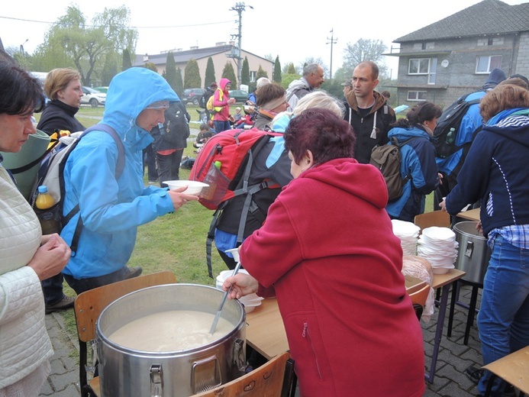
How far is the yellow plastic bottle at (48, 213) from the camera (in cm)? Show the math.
Opposite edges: (43, 185), (50, 234)
Actual size ≈ 29.4 cm
Apparent size = √((50 - 43)² + (234 - 185)²) = 49 px
Focal length ≈ 400 px
Depth = focal length × actual size / apparent size = 400 × 29.4 / 49 = 240.0 cm
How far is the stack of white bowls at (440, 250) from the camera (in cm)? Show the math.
Opposite edges: (437, 226), (437, 274)
Actual size ≈ 33.3 cm
Apparent size = 274 - 226 = 48 px
Depth = focal length × actual size / apparent size = 400 × 33.3 / 48 = 277.5 cm
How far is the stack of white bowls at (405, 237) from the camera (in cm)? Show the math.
Opposite edges: (405, 221), (405, 254)
Actual size ≈ 23.3 cm
Apparent size = 254 - 221 = 33 px
Depth = focal length × actual size / apparent size = 400 × 23.3 / 33 = 282.4 cm
